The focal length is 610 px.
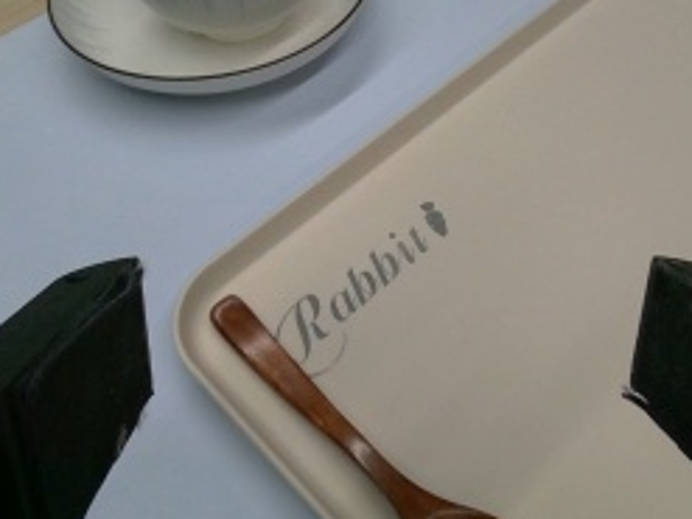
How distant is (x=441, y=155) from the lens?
296 mm

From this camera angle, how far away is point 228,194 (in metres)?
0.292

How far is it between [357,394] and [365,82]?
17.5 cm

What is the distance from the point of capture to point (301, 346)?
0.244 meters

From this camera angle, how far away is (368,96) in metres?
0.324

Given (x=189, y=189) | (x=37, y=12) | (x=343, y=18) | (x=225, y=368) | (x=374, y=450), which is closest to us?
(x=374, y=450)

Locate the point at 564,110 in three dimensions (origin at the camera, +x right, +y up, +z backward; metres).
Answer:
(0.110, 0.075, -0.309)

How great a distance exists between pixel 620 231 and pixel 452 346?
0.314 feet

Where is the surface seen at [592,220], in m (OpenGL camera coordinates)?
(0.110, 0.017, -0.272)

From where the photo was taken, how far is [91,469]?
0.080 metres

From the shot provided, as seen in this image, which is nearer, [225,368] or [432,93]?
[225,368]

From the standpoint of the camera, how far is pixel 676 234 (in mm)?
266

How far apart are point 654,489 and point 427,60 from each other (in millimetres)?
238

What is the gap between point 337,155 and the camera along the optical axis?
0.303 m

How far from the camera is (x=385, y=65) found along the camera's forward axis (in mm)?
336

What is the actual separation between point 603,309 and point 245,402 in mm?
149

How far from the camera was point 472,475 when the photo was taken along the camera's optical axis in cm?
21.4

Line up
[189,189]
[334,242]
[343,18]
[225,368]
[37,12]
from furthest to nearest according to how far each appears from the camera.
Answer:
[37,12] → [343,18] → [189,189] → [334,242] → [225,368]

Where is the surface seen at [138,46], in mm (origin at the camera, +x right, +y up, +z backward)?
(-117, 120, -348)

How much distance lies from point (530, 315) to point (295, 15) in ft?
0.685

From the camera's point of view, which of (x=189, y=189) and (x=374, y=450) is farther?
(x=189, y=189)

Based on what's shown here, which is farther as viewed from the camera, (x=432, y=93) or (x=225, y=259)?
(x=432, y=93)

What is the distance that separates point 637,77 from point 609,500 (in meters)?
0.220
